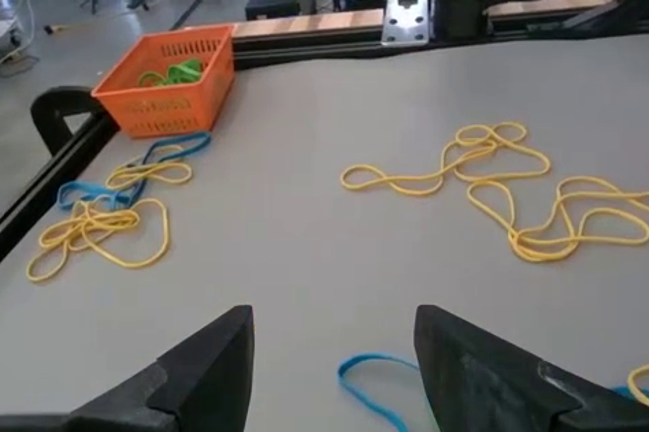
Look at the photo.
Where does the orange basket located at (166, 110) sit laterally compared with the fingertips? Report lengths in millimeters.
Approximately 133mm to the left.

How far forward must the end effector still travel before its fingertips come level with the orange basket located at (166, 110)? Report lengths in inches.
Around 13.7in forward.

